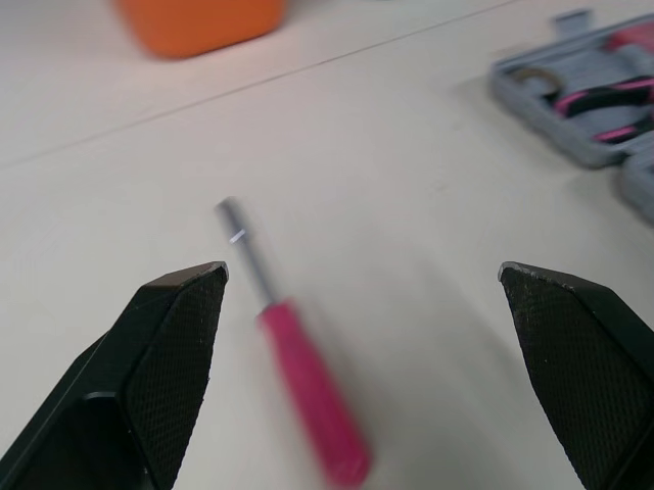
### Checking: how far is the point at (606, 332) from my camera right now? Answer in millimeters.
65

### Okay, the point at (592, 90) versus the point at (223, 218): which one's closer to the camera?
point at (223, 218)

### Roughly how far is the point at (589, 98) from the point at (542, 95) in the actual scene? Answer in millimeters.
31

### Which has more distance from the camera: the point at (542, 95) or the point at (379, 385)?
point at (542, 95)

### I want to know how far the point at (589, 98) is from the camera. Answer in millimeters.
289

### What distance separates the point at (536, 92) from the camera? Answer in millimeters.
309

